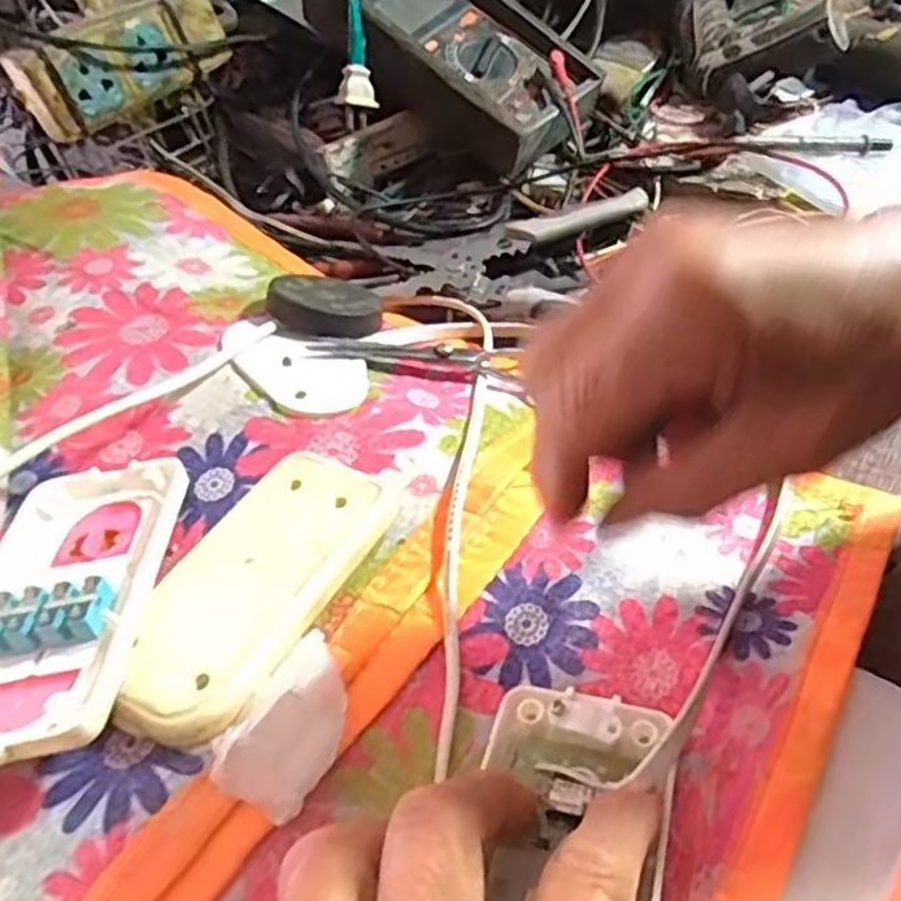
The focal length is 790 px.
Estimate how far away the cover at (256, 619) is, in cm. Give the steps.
Edges: (352, 468), (131, 735)
Real span: about 12.8 cm
Span in the image = sqrt((352 - 131)^2 + (735 - 468)^2) = 347 px
Depth = focal length * real span / span in the image = 790 * 12.8 / 347 = 29.1 cm
